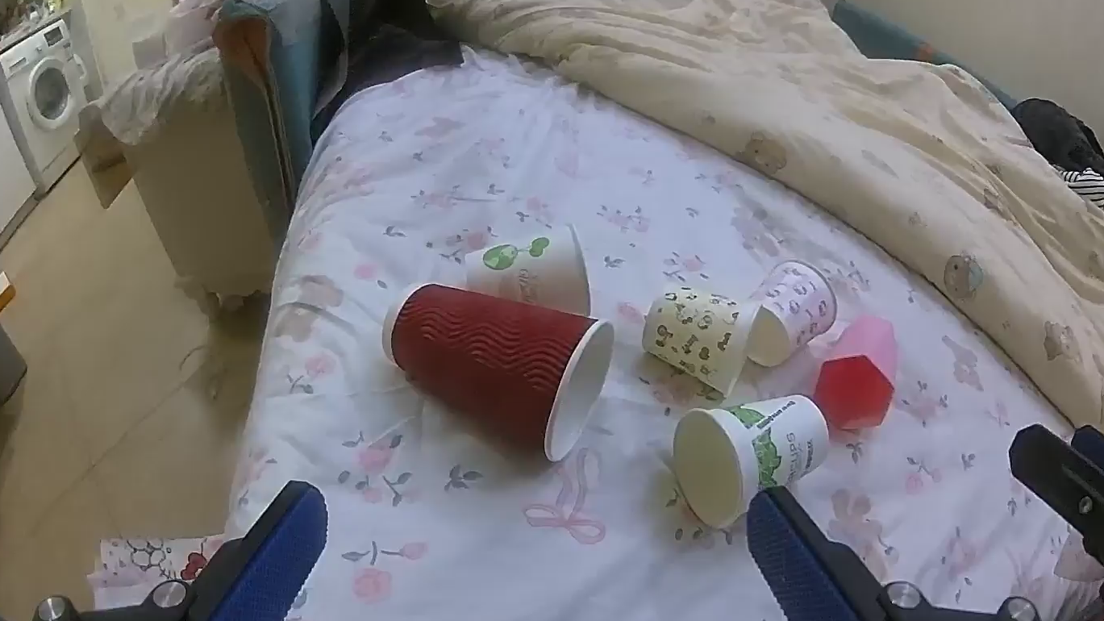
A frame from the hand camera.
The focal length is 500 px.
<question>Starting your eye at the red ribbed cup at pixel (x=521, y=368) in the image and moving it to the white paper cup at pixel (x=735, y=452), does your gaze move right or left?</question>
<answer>right</answer>
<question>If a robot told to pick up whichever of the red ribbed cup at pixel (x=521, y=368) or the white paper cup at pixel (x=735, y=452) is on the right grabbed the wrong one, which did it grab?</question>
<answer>the red ribbed cup</answer>
